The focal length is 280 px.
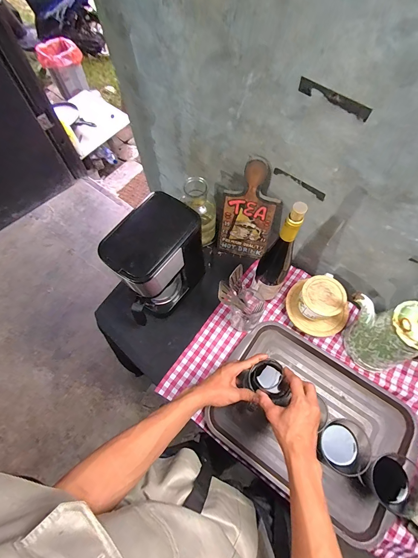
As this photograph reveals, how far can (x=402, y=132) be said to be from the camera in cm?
40.7

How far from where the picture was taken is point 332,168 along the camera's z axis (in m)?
0.52

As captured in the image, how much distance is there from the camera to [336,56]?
39.1cm

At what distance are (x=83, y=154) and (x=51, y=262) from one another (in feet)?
2.88

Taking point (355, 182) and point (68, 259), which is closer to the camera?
point (355, 182)

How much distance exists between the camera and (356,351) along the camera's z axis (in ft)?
2.17

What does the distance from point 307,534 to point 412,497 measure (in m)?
0.35

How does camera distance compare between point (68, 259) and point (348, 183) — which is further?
point (68, 259)

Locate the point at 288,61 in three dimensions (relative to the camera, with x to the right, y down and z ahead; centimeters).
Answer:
(12.4, -33.7, 43.4)

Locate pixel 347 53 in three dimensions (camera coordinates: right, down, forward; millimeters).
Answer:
(189, -306, 379)

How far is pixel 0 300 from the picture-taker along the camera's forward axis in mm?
1416

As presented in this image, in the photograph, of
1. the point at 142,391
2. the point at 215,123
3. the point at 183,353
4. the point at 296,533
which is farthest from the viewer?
the point at 142,391

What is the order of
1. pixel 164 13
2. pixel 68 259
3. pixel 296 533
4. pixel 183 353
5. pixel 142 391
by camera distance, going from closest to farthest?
pixel 296 533, pixel 164 13, pixel 183 353, pixel 142 391, pixel 68 259

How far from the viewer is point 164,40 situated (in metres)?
0.55

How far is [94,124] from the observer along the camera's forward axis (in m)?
2.06

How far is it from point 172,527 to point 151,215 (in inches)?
19.12

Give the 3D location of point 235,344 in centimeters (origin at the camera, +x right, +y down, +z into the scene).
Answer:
(6.9, 16.8, 71.9)

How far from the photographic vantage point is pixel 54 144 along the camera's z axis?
1.57 metres

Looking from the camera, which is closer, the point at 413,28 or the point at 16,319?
the point at 413,28

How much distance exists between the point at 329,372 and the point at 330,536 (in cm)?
36.6

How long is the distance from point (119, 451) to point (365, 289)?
644 millimetres

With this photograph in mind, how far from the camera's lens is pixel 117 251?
1.781 feet

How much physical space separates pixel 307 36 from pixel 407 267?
45.6cm
